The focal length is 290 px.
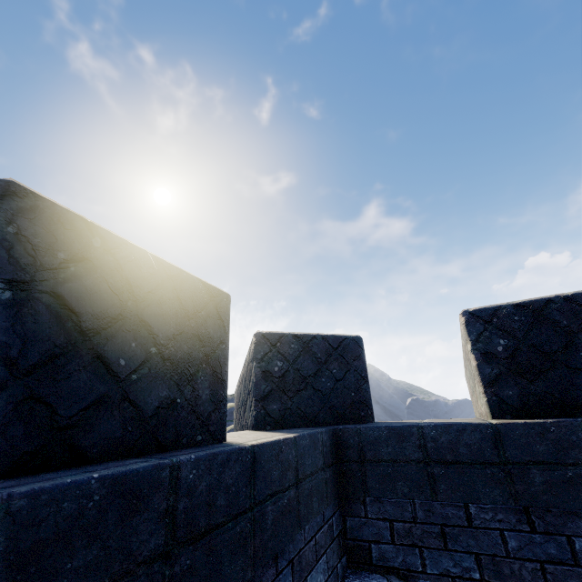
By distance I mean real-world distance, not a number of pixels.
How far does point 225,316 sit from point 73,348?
99 centimetres

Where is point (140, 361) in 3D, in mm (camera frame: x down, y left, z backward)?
(327, 699, -1352)

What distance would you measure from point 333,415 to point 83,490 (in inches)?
102

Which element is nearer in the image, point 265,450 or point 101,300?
point 101,300

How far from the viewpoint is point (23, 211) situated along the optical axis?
1.05 metres

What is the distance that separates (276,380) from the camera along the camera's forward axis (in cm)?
301

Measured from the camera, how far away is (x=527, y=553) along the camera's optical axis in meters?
1.93

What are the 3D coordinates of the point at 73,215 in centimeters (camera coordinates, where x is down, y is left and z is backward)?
(-32, 91, -121)

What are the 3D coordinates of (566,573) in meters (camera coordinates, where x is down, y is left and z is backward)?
(1.78, -1.74, -1.83)

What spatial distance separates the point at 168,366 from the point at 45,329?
0.57 m

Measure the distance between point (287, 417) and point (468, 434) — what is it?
5.12 feet

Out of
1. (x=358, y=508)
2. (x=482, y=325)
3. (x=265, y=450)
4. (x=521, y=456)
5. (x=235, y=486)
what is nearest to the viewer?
(x=235, y=486)

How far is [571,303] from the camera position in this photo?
248 cm

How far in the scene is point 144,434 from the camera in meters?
1.29

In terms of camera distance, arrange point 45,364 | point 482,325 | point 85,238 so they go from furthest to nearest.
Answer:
point 482,325, point 85,238, point 45,364

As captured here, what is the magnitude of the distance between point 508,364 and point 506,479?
2.98 feet

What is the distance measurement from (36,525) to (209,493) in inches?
24.9

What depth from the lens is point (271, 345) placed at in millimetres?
3135

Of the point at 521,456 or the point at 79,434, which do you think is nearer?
the point at 79,434

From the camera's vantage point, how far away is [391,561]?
222 centimetres

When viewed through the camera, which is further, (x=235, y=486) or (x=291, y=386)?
(x=291, y=386)

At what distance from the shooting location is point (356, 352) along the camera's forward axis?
3.45 metres

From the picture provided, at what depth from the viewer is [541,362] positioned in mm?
2434
